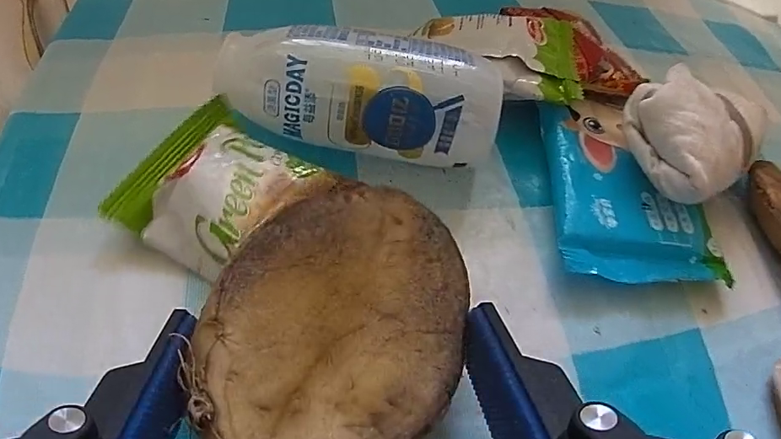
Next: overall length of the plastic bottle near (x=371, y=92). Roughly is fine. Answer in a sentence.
Judging from the image, the plastic bottle near (x=371, y=92) is about 9 centimetres long.

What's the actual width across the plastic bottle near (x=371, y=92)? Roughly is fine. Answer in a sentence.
A grasp on the plastic bottle near (x=371, y=92) requires a jaw opening of about 4 centimetres.

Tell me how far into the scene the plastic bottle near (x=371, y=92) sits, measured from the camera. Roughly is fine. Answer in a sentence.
Along the camera's viewing axis, the plastic bottle near (x=371, y=92) is 16 centimetres out.

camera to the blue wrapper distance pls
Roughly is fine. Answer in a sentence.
Seen from the camera, the blue wrapper lies at a depth of 15 centimetres.

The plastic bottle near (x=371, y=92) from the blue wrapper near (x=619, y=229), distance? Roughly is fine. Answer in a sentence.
The real-world distance between the plastic bottle near (x=371, y=92) and the blue wrapper near (x=619, y=229) is approximately 9 centimetres.

